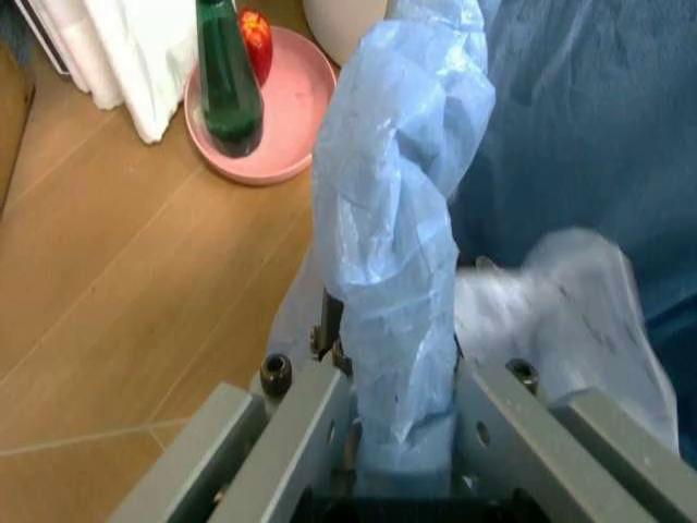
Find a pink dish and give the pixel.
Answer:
[278, 121]

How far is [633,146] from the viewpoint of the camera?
0.182 meters

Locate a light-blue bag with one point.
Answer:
[392, 251]

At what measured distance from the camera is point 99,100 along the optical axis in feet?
1.609

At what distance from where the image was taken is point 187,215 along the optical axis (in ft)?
1.511

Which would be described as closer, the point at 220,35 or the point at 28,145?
the point at 220,35

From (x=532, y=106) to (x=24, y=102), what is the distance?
61.3 centimetres

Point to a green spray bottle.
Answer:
(229,76)

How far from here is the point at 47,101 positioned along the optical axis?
0.496 meters

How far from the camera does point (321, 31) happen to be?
21.80 inches

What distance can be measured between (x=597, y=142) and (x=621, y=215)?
3.6 cm

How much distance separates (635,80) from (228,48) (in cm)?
37.6

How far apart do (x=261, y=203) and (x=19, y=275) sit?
0.949 ft

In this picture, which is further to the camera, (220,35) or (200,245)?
(200,245)

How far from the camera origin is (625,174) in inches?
7.46

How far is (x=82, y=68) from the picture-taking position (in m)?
0.460

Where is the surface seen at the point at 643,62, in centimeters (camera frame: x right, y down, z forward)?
(13.9, -7.0, 16.4)

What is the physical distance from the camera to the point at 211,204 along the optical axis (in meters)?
0.469

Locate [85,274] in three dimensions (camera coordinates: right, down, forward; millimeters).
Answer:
(-313, 11, 423)

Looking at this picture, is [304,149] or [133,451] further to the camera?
[304,149]
